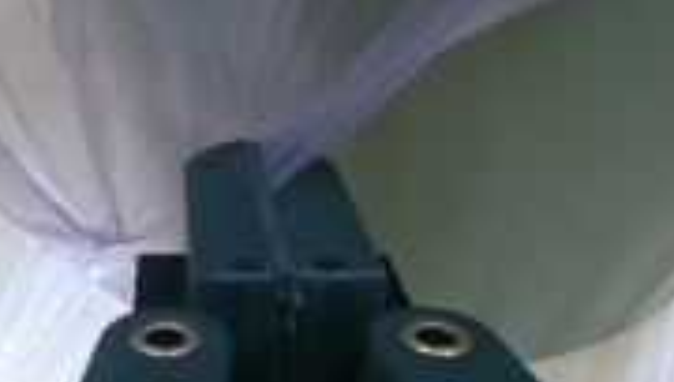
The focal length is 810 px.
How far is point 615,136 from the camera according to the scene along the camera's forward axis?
0.471ft

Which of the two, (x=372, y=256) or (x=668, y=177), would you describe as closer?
(x=372, y=256)

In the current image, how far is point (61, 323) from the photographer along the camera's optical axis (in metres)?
0.203

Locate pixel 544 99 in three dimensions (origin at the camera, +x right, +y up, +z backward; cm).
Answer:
(3.2, 1.4, -13.6)

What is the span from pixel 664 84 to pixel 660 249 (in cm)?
5.0

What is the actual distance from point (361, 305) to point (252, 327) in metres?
0.011

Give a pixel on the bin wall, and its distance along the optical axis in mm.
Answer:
(638, 129), 143 mm

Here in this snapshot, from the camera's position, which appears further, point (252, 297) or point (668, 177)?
point (668, 177)

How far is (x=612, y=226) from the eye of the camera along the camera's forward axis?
16.3cm

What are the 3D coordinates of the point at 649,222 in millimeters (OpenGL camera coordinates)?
(57, -6, -164)

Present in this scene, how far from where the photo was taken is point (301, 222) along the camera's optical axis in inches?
3.76

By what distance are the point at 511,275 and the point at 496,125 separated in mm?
43

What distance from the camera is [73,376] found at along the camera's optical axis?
19.4 cm

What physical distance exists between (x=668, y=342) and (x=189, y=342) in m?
0.162

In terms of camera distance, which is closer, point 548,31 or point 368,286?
point 368,286

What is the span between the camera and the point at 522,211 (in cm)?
15.4

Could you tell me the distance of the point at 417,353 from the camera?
7.6 centimetres

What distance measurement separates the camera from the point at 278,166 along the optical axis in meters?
0.112
